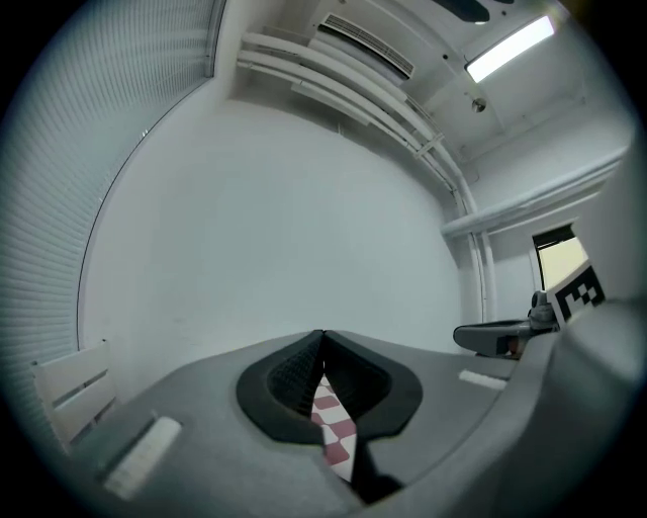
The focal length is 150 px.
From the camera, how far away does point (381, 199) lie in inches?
48.62

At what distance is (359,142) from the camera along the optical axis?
1336 millimetres

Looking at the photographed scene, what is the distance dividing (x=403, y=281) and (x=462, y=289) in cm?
154.7

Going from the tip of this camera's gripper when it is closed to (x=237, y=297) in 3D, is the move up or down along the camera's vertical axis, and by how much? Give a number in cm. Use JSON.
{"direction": "down", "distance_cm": 12.6}

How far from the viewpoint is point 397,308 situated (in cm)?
104.3

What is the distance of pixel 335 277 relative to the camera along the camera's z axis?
86.4 centimetres

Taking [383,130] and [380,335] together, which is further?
[383,130]

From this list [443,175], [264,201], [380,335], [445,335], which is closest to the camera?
[264,201]

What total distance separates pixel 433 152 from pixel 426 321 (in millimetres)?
1955

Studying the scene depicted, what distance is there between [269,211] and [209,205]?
1.019 ft

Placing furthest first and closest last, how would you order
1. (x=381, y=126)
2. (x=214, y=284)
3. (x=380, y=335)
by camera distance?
(x=381, y=126), (x=380, y=335), (x=214, y=284)

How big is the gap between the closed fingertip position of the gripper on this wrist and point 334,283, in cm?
74.9

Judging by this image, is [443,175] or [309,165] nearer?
[309,165]

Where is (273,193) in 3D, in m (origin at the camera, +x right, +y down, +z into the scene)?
(-0.287, -0.367, 0.806)

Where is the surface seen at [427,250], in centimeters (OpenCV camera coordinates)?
(107.7, -8.2, 142.0)

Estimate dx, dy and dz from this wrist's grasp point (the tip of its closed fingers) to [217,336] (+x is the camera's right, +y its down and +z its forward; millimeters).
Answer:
(-472, 289, 435)

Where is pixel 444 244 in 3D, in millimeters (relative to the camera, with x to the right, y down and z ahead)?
(1573, -182, 1694)

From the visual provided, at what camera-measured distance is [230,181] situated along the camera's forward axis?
70.8cm

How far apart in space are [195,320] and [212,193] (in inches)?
24.37

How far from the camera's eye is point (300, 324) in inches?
28.32

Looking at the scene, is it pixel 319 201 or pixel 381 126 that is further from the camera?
pixel 381 126

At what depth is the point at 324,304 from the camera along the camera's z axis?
797 millimetres

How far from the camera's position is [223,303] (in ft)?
1.939

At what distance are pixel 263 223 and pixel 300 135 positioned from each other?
842 millimetres

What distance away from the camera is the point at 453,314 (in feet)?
4.896

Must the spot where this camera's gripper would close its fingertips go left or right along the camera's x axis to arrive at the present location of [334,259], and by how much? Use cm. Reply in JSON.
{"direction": "right", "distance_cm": 5.1}

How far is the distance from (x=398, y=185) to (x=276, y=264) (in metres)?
1.498
